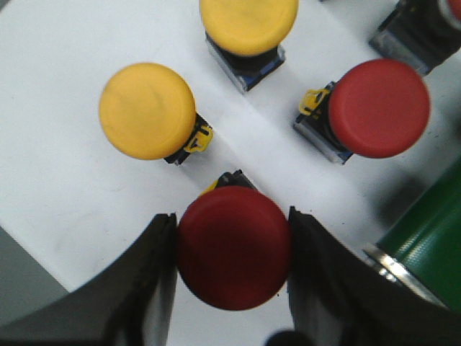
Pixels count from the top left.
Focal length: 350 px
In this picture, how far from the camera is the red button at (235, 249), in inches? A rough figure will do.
It's about 4 in away.
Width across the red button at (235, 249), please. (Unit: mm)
Probably around 39 mm.
